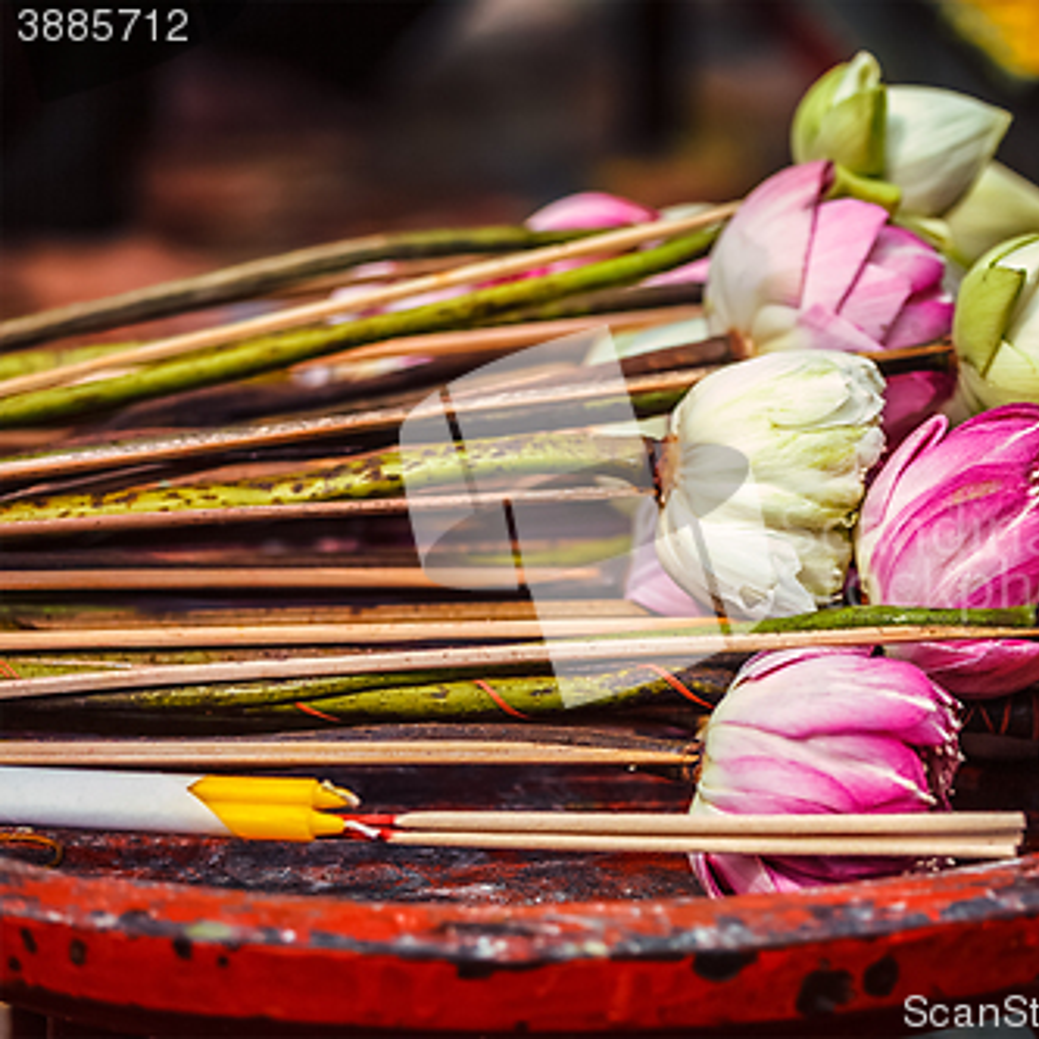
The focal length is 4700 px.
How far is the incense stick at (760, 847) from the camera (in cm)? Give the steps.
Edges: (388, 843), (1019, 847)
Real size: about 14.9 cm
Apparent size = sqrt((1019 - 388)^2 + (847 - 843)^2) = 631 px
Distance from the camera = focal length * real size / apparent size = 4700 * 14.9 / 631 = 111.0 cm
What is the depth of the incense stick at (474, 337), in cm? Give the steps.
Edges: (318, 358), (694, 316)
Real size: about 9.9 cm
Apparent size = sqrt((694 - 318)^2 + (358 - 316)^2) = 378 px
Distance from the camera = focal length * real size / apparent size = 4700 * 9.9 / 378 = 123.1 cm
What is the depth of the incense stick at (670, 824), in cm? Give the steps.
Edges: (390, 820), (1025, 820)
Real size: about 14.9 cm
Apparent size = 1025 - 390 = 635 px
Distance from the camera = focal length * real size / apparent size = 4700 * 14.9 / 635 = 110.3 cm
